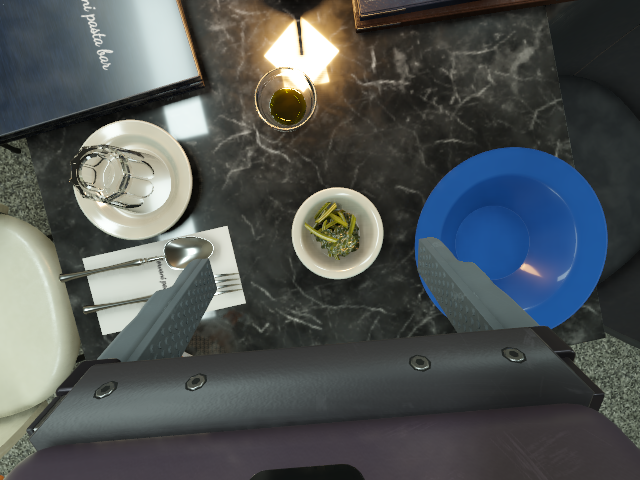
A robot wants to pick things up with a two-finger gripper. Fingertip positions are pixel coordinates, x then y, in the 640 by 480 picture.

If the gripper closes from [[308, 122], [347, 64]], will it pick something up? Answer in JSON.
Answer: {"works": false, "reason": "finger_hits_object"}

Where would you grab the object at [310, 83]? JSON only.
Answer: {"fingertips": [[255, 118], [321, 100]]}

